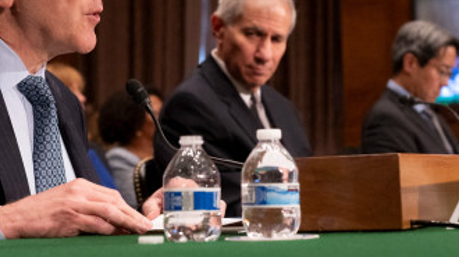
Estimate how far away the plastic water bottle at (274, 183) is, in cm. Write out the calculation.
Opposite edges: (268, 129), (272, 238)
Actual span across the view ≈ 16.9 cm
Apparent span = √((272 − 268)² + (238 − 129)²) = 109 px
Focal length ≈ 1060 px
Depth = focal length × actual span / apparent span = 1060 × 16.9 / 109 = 164.3 cm
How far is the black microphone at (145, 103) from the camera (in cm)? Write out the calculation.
Opposite edges: (126, 81), (238, 168)
Actual span across the view ≈ 28.1 cm
Apparent span = √((238 − 126)² + (168 − 81)²) = 142 px
Depth = focal length × actual span / apparent span = 1060 × 28.1 / 142 = 209.8 cm
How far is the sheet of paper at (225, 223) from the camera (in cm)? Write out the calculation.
Opposite edges: (151, 223), (241, 218)
Actual span across the view ≈ 16.8 cm
Apparent span = √((241 − 151)² + (223 − 218)²) = 90 px
Depth = focal length × actual span / apparent span = 1060 × 16.8 / 90 = 197.9 cm
